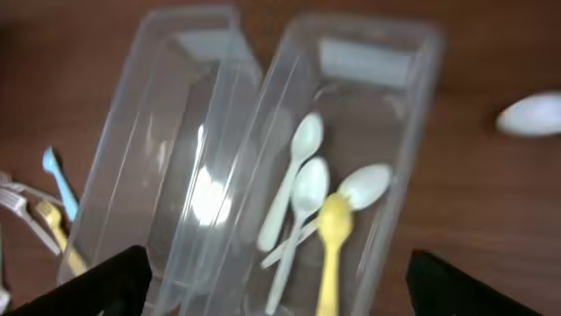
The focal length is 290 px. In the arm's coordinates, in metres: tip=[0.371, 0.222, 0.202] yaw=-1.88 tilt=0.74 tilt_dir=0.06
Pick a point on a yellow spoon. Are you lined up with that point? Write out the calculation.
Yellow spoon: pixel (331, 246)
Going straight down, the gripper lands at: (342, 241)
Gap right in the image ≈ -0.010 m
Gap up in the image ≈ -0.004 m
Image right, in the arm's axes = (cos(yaw), sin(yaw)) = (cos(-1.88), sin(-1.88)) = (-0.304, -0.953)
Image up, in the arm's axes = (-sin(yaw), cos(yaw)) = (0.953, -0.304)
Move = gap right × image right + gap up × image up = -0.010 × (-0.304, -0.953) + (-0.004) × (0.953, -0.304) = (-0.001, 0.011) m
Goal = tip + move = (0.371, 0.222) + (-0.001, 0.011) = (0.370, 0.233) m
Distance to move = √((-0.001)² + 0.011²) = 0.011 m
Lined up (within 0.02 m)? 0.011 < 0.02, so yes
